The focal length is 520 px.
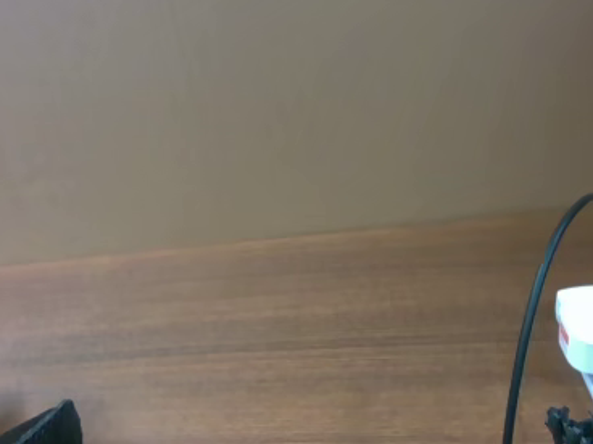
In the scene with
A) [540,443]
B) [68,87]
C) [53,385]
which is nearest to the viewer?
[540,443]

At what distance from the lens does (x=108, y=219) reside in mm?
686

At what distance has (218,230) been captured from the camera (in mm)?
667

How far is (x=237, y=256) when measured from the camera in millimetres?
623

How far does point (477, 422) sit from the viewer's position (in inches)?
12.69

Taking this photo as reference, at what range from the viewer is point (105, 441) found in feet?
1.230

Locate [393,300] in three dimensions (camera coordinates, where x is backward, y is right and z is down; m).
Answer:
(-0.473, 0.090, 0.072)

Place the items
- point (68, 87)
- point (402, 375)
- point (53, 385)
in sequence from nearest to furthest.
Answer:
point (402, 375) < point (53, 385) < point (68, 87)

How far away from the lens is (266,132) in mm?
605

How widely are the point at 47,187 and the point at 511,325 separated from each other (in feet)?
1.871

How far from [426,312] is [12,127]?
53.3 cm

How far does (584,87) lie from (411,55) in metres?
0.185

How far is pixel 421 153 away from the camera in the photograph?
587 millimetres

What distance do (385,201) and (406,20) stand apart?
0.658ft

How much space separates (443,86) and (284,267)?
26.0 cm

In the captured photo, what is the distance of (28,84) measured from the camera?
62.7 centimetres

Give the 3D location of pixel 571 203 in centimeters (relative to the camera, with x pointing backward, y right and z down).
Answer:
(-58.5, 31.9, -2.2)

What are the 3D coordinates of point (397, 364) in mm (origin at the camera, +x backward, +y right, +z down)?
(-391, 77, 109)

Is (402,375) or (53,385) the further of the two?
(53,385)

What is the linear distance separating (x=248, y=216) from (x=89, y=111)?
22.0 centimetres

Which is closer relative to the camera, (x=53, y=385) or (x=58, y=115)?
(x=53, y=385)

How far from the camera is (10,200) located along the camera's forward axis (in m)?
0.696

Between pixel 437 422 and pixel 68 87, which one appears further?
pixel 68 87
